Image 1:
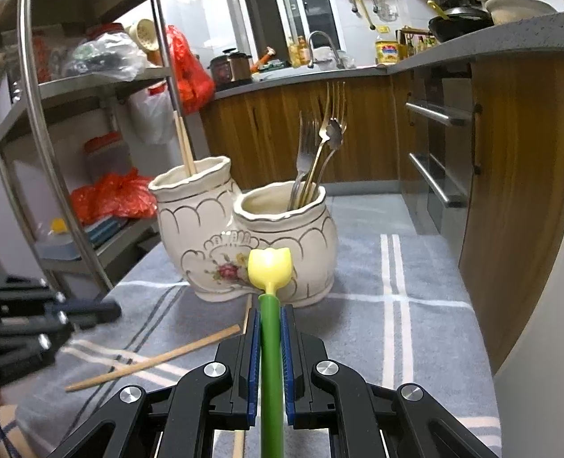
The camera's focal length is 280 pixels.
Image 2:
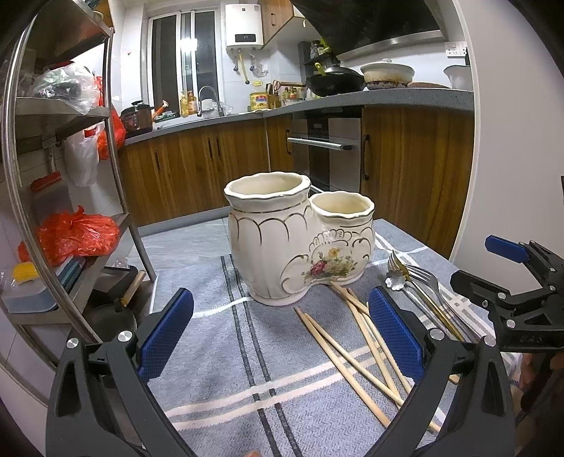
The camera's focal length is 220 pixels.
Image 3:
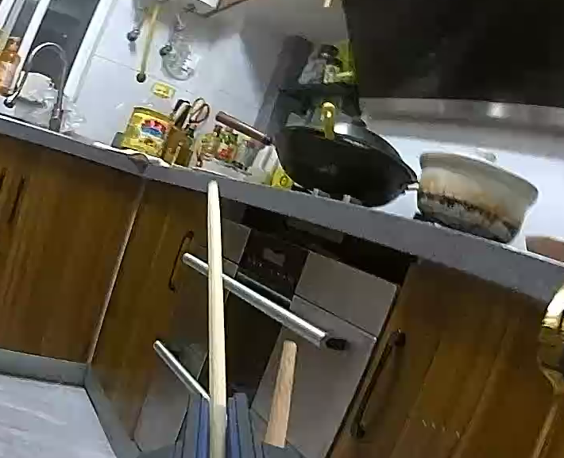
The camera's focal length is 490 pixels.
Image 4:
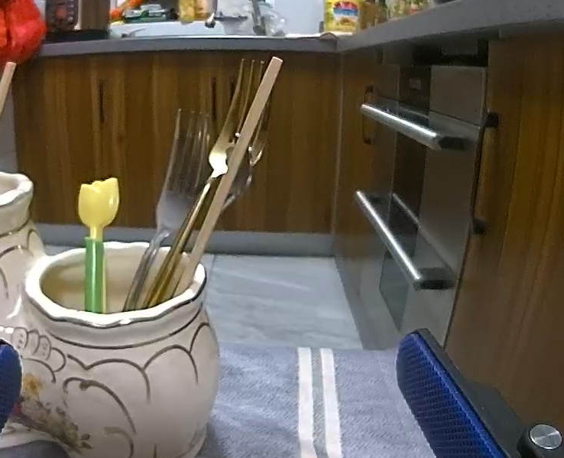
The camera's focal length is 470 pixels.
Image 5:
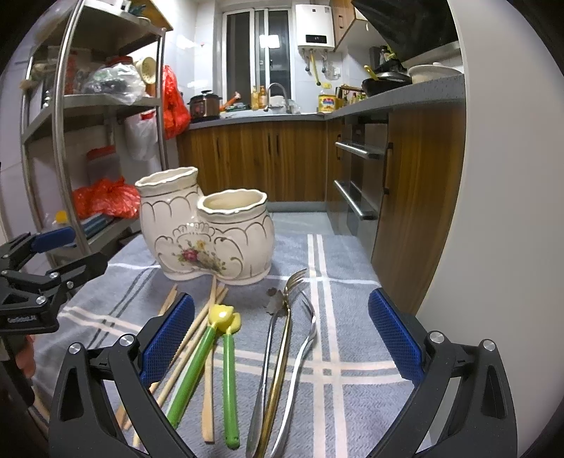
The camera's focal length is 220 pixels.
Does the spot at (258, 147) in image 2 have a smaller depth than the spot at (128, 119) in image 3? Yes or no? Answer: Yes.
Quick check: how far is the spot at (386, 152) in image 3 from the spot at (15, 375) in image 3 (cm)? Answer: 129.3
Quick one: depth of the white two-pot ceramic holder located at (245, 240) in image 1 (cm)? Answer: 22.9
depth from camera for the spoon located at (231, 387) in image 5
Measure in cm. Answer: 13.4
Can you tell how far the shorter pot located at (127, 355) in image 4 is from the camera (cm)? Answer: 17.1
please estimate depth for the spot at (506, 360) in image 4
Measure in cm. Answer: 47.0
